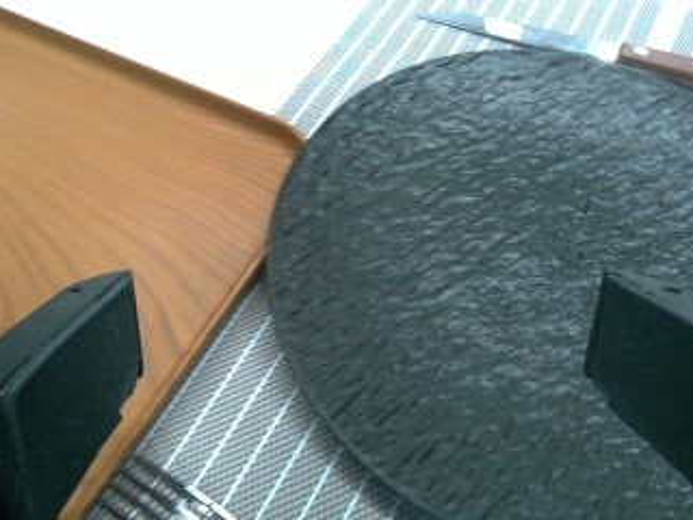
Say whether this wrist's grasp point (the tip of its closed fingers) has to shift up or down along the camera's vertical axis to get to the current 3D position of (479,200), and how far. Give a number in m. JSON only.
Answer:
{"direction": "up", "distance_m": 0.032}

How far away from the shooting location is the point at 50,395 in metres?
0.06

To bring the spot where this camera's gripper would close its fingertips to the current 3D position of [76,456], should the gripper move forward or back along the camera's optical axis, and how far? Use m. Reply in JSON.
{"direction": "back", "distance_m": 0.046}

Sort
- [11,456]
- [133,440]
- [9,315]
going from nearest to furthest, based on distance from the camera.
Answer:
1. [11,456]
2. [133,440]
3. [9,315]

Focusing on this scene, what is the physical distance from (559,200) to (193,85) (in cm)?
18.5

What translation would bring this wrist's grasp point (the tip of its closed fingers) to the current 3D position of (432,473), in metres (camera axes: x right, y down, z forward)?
(0.025, 0.060, 0.035)

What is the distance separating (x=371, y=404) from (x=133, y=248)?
0.13 metres

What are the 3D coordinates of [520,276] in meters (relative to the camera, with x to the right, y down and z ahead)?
(0.067, 0.006, 0.187)

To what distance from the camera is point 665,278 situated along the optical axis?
0.18m

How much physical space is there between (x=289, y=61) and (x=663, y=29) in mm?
206

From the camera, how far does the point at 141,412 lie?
0.17m

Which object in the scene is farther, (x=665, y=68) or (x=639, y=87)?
(x=665, y=68)

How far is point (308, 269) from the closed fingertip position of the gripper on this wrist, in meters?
0.07

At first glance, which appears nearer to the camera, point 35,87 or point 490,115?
point 490,115

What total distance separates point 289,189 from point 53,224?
11.7cm

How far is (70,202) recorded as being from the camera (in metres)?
0.22

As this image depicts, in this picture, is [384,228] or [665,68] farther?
[665,68]

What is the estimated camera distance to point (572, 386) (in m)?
0.17

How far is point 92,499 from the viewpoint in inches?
6.20

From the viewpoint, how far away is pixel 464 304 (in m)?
0.18

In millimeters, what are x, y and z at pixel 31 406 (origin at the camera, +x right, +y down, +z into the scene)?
(-40, 19, 57)

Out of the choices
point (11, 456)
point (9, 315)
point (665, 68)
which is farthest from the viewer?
point (665, 68)

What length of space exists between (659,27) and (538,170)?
13.9cm

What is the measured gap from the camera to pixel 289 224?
7.47 inches

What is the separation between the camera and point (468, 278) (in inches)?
7.35

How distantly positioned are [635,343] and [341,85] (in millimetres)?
209

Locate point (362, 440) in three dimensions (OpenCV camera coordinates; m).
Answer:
(0.005, 0.057, 0.150)
